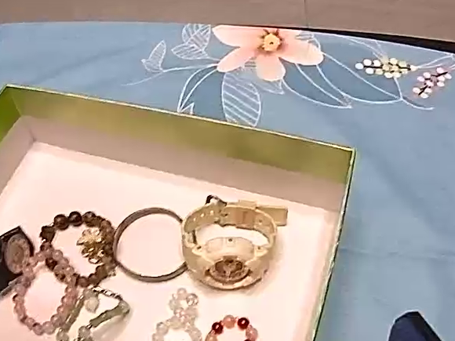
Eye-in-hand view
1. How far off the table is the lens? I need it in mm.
309
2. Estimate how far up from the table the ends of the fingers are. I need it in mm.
183
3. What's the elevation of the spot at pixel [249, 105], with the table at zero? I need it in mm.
0
